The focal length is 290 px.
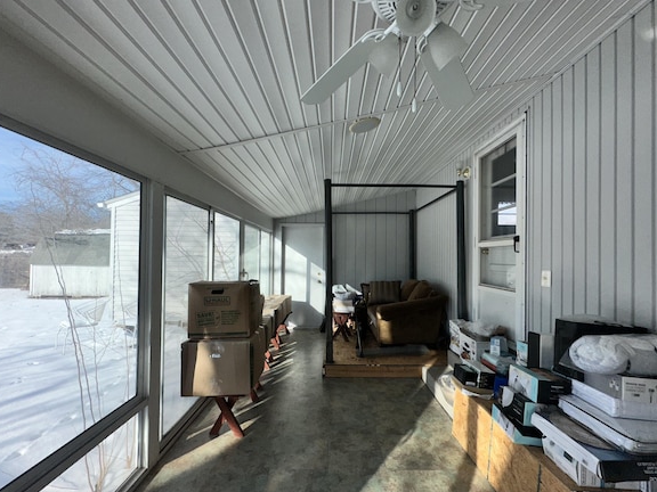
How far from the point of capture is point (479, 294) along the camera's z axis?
10.7 feet

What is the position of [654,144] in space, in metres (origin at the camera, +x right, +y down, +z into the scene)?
(1.65, -0.51, 1.45)

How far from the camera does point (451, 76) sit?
1276 millimetres

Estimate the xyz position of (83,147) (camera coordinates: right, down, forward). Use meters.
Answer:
(-1.22, -0.49, 1.45)

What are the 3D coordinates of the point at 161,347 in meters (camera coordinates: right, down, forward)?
(-1.23, 0.76, 2.10)

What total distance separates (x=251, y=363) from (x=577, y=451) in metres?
1.95

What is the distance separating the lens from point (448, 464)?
197 centimetres

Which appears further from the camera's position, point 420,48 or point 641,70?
point 641,70

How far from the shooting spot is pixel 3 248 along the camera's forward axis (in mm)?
1128

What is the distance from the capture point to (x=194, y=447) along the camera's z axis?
2.18m

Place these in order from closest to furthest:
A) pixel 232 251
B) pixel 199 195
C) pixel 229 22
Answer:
pixel 229 22, pixel 199 195, pixel 232 251

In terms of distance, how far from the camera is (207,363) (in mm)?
2141

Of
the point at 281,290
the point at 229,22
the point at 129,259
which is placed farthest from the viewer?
the point at 281,290

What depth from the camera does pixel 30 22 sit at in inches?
41.4

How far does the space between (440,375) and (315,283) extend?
3.37 metres

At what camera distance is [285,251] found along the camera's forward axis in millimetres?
6046

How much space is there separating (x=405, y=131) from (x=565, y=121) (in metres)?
1.20

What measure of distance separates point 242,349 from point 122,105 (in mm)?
1732

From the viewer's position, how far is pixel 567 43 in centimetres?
175

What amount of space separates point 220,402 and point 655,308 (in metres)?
2.87

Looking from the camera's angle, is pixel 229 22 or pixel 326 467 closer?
pixel 229 22

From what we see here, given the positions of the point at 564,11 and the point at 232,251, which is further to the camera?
the point at 232,251

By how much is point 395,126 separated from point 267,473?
289 centimetres
